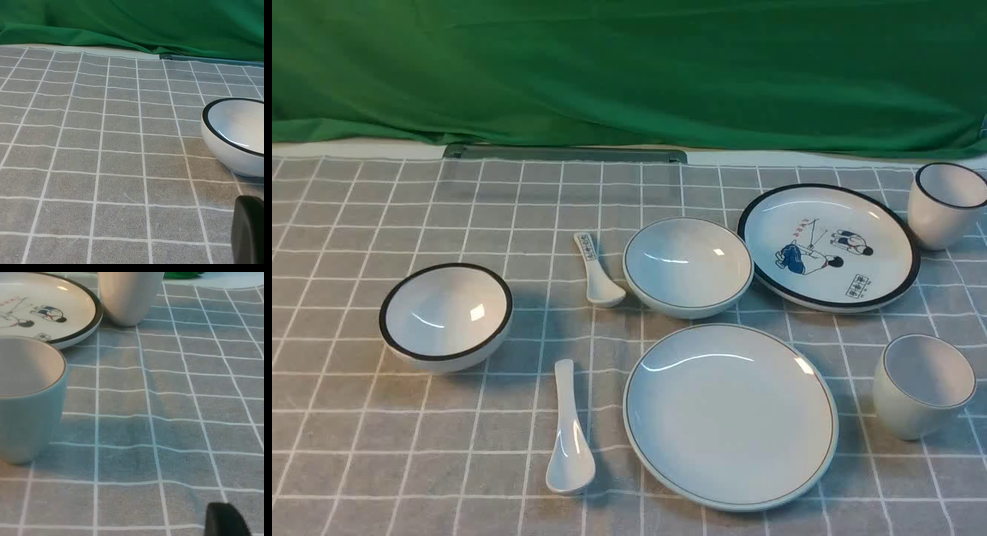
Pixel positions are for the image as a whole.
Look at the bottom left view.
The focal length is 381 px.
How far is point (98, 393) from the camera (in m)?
0.37
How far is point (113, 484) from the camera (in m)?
0.29
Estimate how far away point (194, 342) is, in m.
0.46
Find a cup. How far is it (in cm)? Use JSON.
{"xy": [9, 399], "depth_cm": 23.1}
